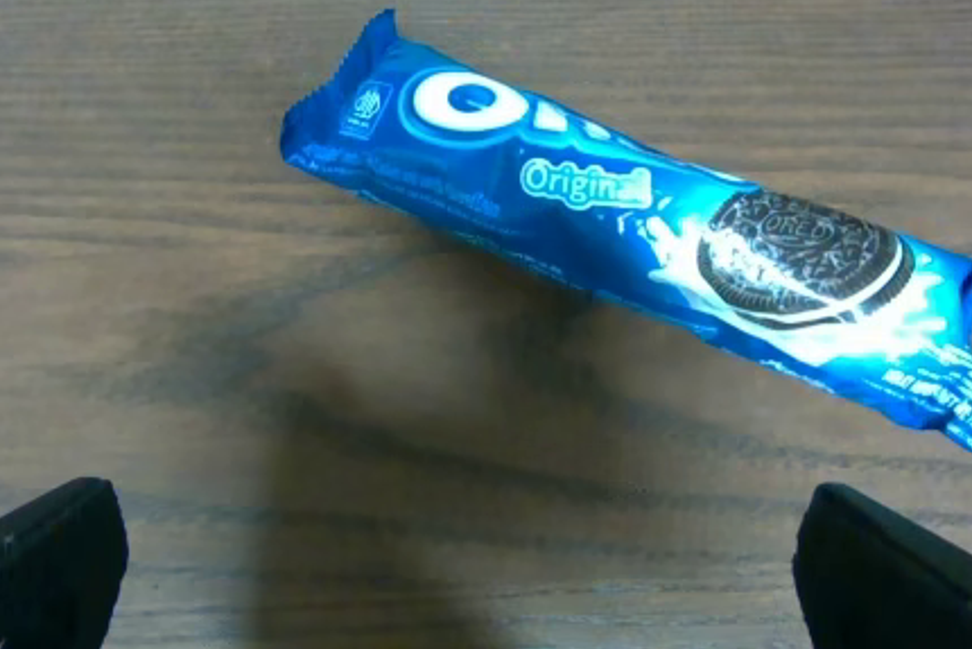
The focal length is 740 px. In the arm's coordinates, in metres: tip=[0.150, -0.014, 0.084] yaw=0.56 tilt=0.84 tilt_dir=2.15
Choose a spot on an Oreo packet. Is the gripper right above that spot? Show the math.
Oreo packet: pixel (821, 295)
Spot straight below the gripper: (454, 543)
Offset right in the image ≈ 0.083 m
Offset up in the image ≈ 0.053 m
Image right, in the arm's axes = (cos(yaw), sin(yaw)) = (cos(0.56), sin(0.56)) = (0.847, 0.531)
Image up, in the arm's axes = (-sin(yaw), cos(yaw)) = (-0.531, 0.847)
Move = offset right × image right + offset up × image up = 0.083 × (0.847, 0.531) + 0.053 × (-0.531, 0.847) = (0.042, 0.089) m
Goal = tip + move = (0.150, -0.014) + (0.042, 0.089) = (0.192, 0.075) m
Distance to move = √(0.042² + 0.089²) = 0.098 m
Lined up (within 0.02 m)? 0.098 ≥ 0.02, so no
